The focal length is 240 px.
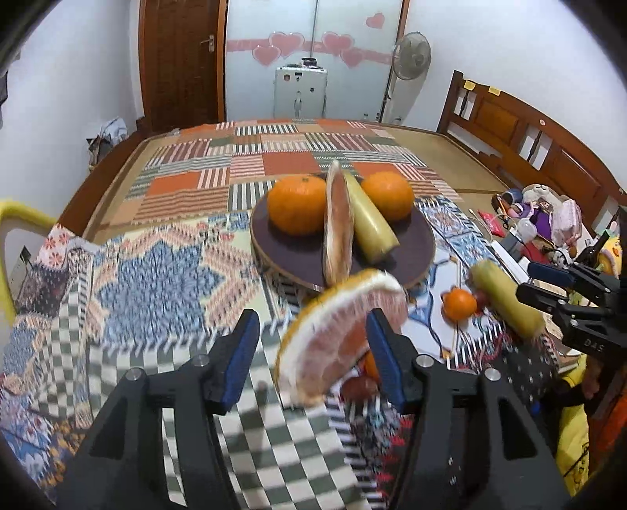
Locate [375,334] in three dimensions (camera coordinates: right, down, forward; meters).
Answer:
(0.027, 0.036, 0.100)

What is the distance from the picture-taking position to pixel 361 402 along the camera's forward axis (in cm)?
14.4

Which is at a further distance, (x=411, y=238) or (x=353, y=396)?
(x=411, y=238)

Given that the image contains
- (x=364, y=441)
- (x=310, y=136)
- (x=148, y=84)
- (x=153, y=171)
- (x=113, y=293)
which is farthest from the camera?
(x=148, y=84)

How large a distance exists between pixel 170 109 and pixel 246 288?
2684mm

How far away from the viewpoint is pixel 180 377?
0.209ft

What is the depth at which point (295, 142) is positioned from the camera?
900 millimetres

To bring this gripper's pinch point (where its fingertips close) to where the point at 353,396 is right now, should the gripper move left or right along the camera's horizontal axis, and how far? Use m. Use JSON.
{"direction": "right", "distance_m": 0.026}

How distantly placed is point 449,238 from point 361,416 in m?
0.244

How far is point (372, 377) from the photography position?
0.453 ft

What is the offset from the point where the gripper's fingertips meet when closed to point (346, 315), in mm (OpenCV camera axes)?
(21, 6, 22)

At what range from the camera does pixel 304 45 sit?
1386mm

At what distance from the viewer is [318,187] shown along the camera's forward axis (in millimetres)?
219

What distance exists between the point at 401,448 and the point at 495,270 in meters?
0.196

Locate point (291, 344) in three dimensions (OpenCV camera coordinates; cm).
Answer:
(-1.4, 5.7, 14.2)

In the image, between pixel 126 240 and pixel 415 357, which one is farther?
pixel 126 240

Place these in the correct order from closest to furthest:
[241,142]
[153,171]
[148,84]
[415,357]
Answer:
[415,357] → [153,171] → [241,142] → [148,84]

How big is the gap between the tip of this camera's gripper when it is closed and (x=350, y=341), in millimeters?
41

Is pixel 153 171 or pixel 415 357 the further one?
pixel 153 171

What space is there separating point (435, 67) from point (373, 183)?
1869 mm

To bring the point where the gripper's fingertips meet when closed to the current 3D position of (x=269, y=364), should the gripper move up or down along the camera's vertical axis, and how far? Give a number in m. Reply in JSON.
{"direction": "down", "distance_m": 0.047}

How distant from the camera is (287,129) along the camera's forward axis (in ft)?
3.294

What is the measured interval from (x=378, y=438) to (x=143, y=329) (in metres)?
0.204

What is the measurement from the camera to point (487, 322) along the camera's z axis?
7.69 inches

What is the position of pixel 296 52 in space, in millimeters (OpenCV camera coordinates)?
(-138, -1593, 1425)

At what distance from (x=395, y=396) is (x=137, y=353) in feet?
0.636

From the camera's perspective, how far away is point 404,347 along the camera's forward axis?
0.084 metres
